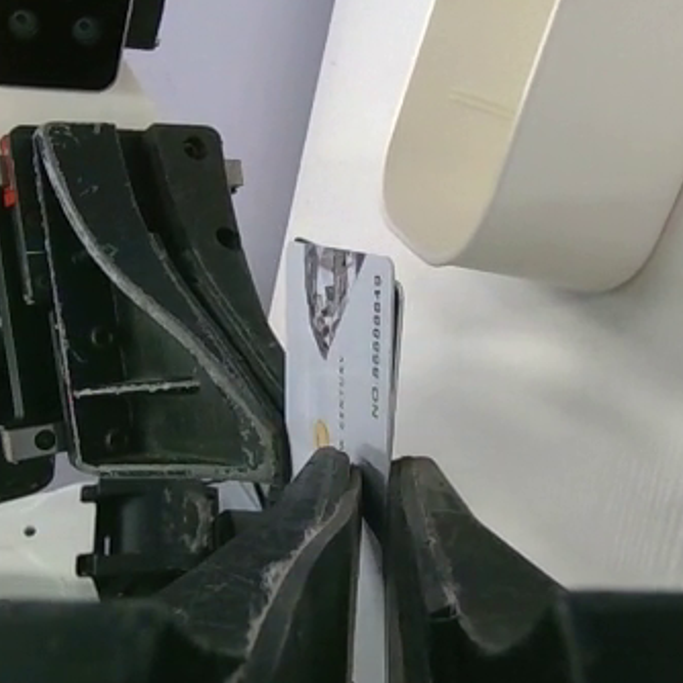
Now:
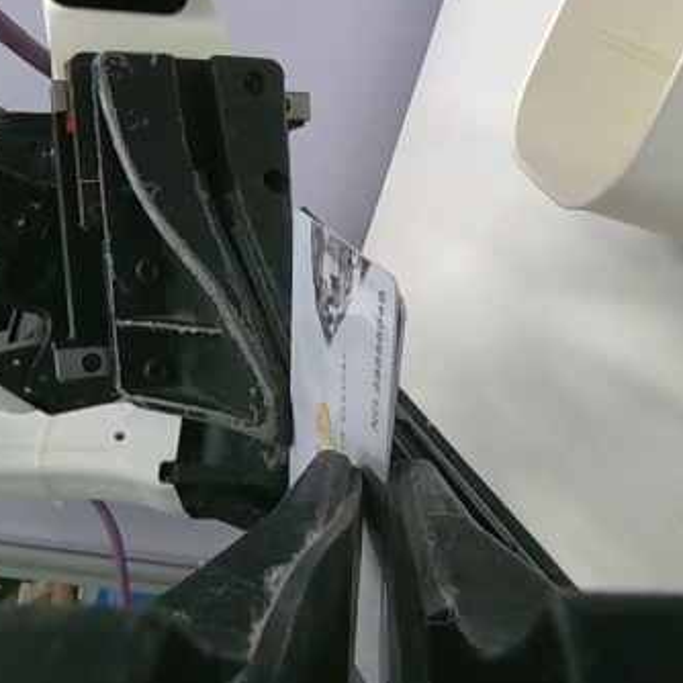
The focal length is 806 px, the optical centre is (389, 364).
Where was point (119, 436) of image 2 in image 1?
[30, 531]
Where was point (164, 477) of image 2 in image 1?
[82, 571]
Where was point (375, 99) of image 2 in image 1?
[266, 165]
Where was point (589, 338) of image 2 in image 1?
[484, 383]
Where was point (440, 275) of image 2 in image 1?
hidden
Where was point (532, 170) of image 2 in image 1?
[400, 230]
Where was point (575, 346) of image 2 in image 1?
[472, 393]
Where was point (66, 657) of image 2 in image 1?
on the gripper
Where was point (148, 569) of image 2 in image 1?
hidden
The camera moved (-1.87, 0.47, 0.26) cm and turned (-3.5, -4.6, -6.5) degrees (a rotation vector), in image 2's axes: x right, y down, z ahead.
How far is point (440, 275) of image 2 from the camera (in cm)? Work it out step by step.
In image 1: hidden, so can't triangulate
Depth ≈ 56.7 cm
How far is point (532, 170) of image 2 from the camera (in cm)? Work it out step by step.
In image 1: (400, 230)
Lens distortion: small
With the camera's turn undone = (400, 230) rotated by (3.5, 4.6, 6.5) degrees = (484, 184)
Parallax in x = 484 − 532 = -48 px
Pixels from centre = 484 − 389 = 95 px
Depth = (focal length × move right − pixels from centre × move ahead) / parallax = (806 × (-1.87) − 95 × 0.26) / (-48) = (-1507.22 − 24.7) / (-48) = -1531.92 / (-48) = 31.9 cm
